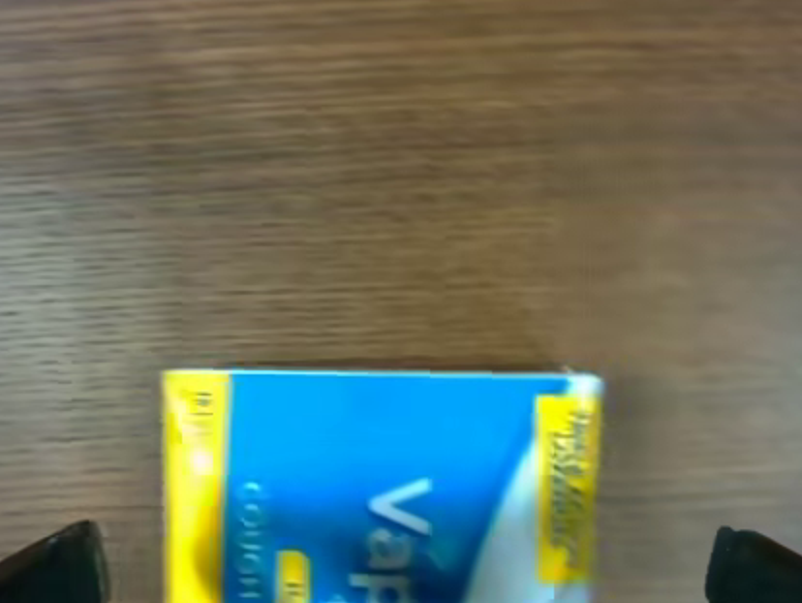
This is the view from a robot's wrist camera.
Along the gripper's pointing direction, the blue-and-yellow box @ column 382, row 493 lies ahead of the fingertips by 0.7 inches.
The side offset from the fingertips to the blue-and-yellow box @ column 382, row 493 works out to 0.3 inches to the left.
